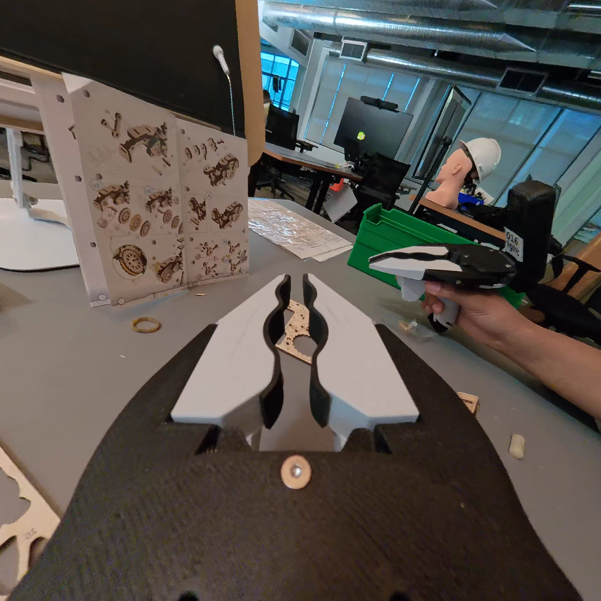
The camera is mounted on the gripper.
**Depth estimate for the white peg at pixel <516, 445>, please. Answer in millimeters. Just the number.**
238

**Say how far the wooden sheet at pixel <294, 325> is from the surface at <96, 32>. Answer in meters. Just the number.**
0.29

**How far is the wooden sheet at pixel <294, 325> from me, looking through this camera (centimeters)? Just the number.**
29

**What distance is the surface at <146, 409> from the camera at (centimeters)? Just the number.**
7

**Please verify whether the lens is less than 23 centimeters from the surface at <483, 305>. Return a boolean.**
false

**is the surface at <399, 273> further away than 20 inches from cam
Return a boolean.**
false

